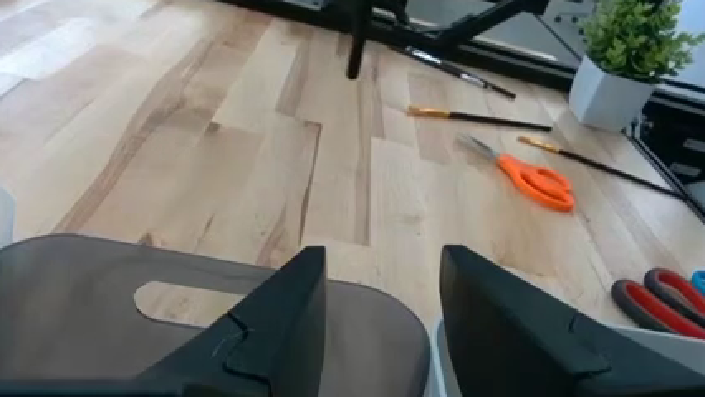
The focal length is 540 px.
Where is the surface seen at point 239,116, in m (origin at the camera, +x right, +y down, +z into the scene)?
(-0.094, -0.068, 0.438)

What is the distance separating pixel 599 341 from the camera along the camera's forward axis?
2.69 inches

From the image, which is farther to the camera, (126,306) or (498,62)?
(498,62)

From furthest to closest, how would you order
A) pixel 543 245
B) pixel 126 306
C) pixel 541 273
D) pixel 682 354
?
pixel 543 245 → pixel 541 273 → pixel 126 306 → pixel 682 354

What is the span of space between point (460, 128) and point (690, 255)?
22.4cm

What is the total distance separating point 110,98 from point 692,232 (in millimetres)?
503

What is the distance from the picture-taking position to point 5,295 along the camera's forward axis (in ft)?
0.780

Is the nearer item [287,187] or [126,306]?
[126,306]

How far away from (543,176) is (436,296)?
0.219 meters

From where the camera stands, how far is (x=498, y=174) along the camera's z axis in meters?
0.472

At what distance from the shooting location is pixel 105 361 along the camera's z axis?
0.750 ft

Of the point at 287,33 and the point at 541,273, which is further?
the point at 287,33

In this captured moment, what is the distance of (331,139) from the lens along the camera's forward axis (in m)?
0.446

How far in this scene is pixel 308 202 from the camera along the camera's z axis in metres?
0.365

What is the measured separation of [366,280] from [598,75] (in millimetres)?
438

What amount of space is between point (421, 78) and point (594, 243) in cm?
29.5

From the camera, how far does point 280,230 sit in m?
0.332

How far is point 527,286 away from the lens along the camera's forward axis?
8.7 cm

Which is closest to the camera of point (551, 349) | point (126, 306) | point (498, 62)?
point (551, 349)

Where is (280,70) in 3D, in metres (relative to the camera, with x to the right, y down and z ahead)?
(-0.074, -0.131, 0.540)

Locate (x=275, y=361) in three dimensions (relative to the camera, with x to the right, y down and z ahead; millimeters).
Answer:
(-9, 19, 62)

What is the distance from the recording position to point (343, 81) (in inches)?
21.94

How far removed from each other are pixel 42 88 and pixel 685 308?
480mm
